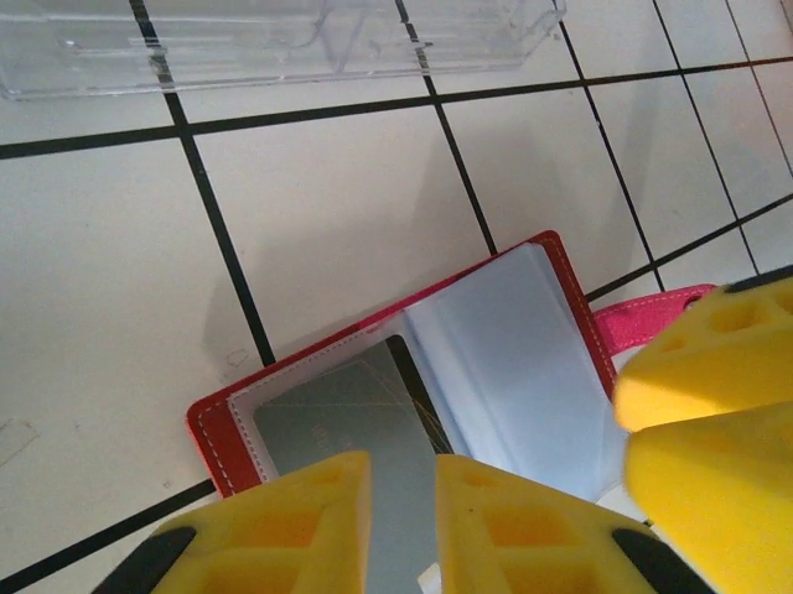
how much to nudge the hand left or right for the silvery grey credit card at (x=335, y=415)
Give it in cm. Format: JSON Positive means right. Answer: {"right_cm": -1.9}
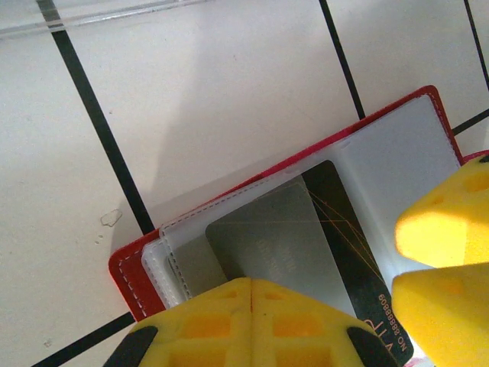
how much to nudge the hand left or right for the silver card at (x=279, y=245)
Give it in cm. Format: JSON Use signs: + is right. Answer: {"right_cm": 1.0}
